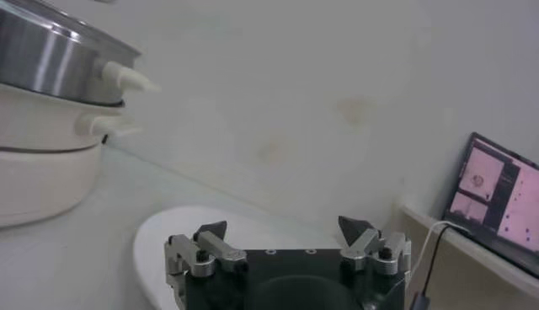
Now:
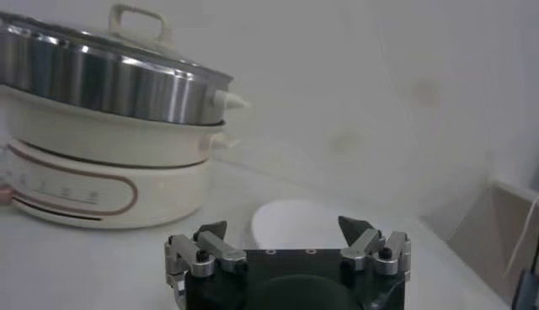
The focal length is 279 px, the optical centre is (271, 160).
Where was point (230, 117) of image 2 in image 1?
[148, 106]
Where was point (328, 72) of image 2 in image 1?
[262, 76]
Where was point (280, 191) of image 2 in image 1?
[194, 196]
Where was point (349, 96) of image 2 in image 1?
[281, 104]
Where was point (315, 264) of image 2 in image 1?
on the gripper
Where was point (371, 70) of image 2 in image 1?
[306, 82]
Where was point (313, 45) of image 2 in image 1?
[251, 44]
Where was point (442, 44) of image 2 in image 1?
[373, 70]
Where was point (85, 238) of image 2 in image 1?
out of view
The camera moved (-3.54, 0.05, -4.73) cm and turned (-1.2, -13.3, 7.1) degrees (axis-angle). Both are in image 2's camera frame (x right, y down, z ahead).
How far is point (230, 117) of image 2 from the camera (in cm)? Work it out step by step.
In image 1: (148, 106)
Lens distortion: small
With the camera's turn undone = (148, 106) rotated by (1.2, 13.3, -7.1) degrees = (213, 115)
Shift in x = 213 - 230 = -17 px
Pixels from centre = 213 - 271 = -58 px
Depth = (focal length × move right - pixels from centre × move ahead) / shift = (279 × (-3.54) - (-58) × (-4.73)) / (-17) = (-987.66 - 274.34) / (-17) = -1262 / (-17) = 74.2 cm
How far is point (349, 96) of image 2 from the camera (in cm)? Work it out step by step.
In image 1: (281, 104)
Lens distortion: small
With the camera's turn undone = (281, 104) rotated by (1.2, 13.3, -7.1) degrees = (340, 91)
Shift in x = 340 - 349 = -9 px, too small to triangulate
Depth ≈ 69.8 cm
